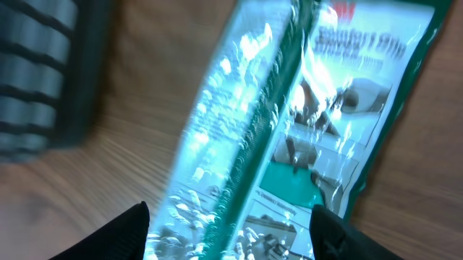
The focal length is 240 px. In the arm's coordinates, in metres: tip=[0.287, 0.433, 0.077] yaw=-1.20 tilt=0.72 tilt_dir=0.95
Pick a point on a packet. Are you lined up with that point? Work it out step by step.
Packet: pixel (323, 104)
Where the gripper would land if lowered straight down: (271, 197)
Offset right in the picture: about 0.034 m
Offset up in the picture: about 0.058 m
Picture right, in the arm's axes = (cos(yaw), sin(yaw)) = (cos(-1.20), sin(-1.20)) = (0.362, -0.932)
Picture up, in the arm's axes = (-sin(yaw), cos(yaw)) = (0.932, 0.362)
Move = offset right * picture right + offset up * picture up = 0.034 * (0.362, -0.932) + 0.058 * (0.932, 0.362) = (0.066, -0.011) m
Target = tip + move = (0.287, 0.433) + (0.066, -0.011) = (0.353, 0.422) m
Distance to move = sqrt(0.066^2 + (-0.011)^2) = 0.067 m
Lined up (within 0.02 m)? 0.067 >= 0.02, so no
